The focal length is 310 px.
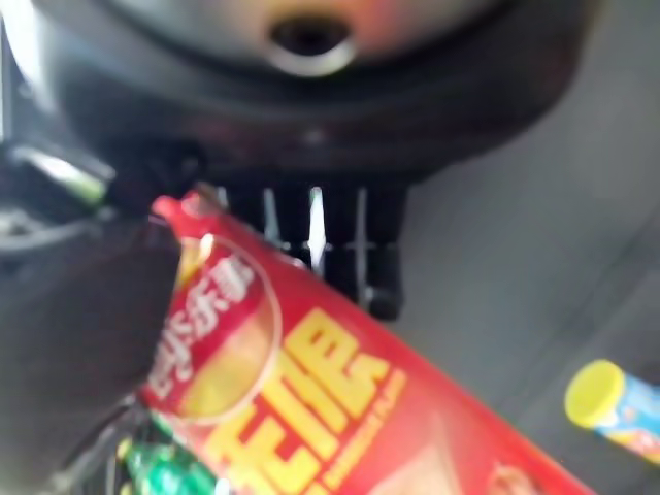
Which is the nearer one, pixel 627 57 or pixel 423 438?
pixel 423 438

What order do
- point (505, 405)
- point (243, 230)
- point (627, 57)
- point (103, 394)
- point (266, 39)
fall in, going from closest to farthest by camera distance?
point (266, 39), point (103, 394), point (243, 230), point (627, 57), point (505, 405)

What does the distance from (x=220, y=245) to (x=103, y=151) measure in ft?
0.108

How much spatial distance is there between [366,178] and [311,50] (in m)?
0.031

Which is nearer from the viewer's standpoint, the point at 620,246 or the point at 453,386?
the point at 453,386

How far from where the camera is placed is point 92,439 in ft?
0.223

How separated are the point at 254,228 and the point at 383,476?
88 millimetres

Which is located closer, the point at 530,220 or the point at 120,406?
the point at 120,406

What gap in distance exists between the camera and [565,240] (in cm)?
37.0

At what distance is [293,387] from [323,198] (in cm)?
5.3

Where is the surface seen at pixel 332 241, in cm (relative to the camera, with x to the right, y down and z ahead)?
(0.1, -0.6, 10.8)

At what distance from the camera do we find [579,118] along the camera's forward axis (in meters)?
0.338

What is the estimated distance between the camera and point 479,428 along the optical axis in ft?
0.257

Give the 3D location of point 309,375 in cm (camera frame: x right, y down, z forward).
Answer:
(-0.5, 2.9, 7.8)

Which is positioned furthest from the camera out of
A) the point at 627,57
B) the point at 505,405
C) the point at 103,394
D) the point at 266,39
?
the point at 505,405

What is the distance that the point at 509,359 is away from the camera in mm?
425

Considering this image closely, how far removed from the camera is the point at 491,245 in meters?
0.395

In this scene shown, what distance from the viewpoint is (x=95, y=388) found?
6.2cm

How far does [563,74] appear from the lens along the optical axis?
5.6cm

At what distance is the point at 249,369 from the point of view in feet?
0.255

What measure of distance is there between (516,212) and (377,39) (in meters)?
0.404

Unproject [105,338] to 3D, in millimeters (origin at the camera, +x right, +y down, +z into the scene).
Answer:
(-46, 17, 64)

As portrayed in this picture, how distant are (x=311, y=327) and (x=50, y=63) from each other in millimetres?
69
